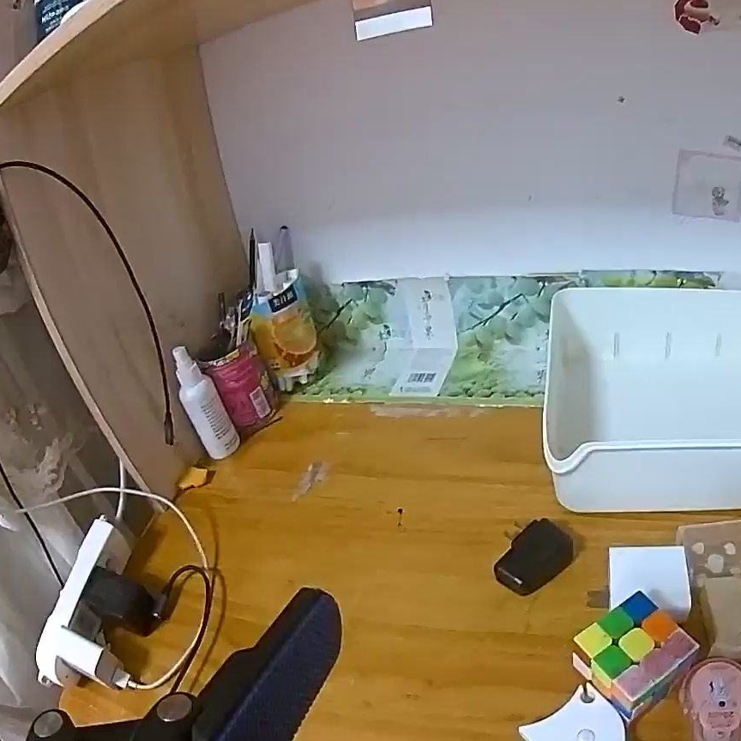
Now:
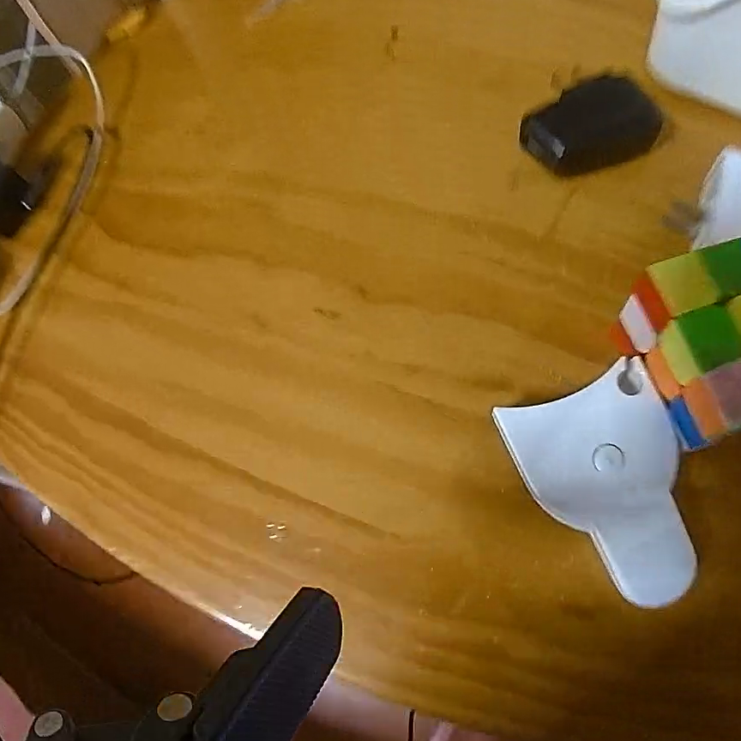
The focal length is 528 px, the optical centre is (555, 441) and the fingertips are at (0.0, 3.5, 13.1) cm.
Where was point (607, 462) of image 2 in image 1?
[585, 739]
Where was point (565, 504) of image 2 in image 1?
out of view
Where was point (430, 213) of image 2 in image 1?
[454, 632]
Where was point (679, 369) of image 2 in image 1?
[604, 681]
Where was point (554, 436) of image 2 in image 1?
[553, 733]
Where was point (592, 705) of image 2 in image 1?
out of view
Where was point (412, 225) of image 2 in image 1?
[446, 641]
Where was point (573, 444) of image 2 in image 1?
[564, 735]
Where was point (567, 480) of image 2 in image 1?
out of view
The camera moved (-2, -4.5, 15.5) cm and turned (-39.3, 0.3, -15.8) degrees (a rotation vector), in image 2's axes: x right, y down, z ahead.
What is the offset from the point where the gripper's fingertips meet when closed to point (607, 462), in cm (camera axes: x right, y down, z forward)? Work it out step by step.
In image 1: (585, 739)
Lens distortion: too large to triangulate
Depth by eye ~ 17.2 cm
Right of the camera = (x - centre x) * depth / focal length = (607 - 555) * 17.2 / 528 = 1.7 cm
Down from the camera = (y - centre y) * depth / focal length = (462 - 441) * 17.2 / 528 = 0.7 cm
From the fingertips = (right, down, depth) - fingertips = (1.7, 0.7, 17.2) - (0.0, 3.5, 13.1) = (1.7, -2.8, 4.1) cm
Between the fingers? no
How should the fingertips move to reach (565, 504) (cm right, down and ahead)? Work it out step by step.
In image 1: out of view, so can't triangulate
Depth by eye ~ 17.0 cm
Right of the camera = (x - centre x) * depth / focal length = (565 - 555) * 17.0 / 528 = 0.3 cm
Down from the camera = (y - centre y) * depth / focal length = (504 - 441) * 17.0 / 528 = 2.0 cm
From the fingertips = (right, down, depth) - fingertips = (0.3, 2.0, 17.0) - (0.0, 3.5, 13.1) = (0.3, -1.5, 3.9) cm
Between the fingers? no
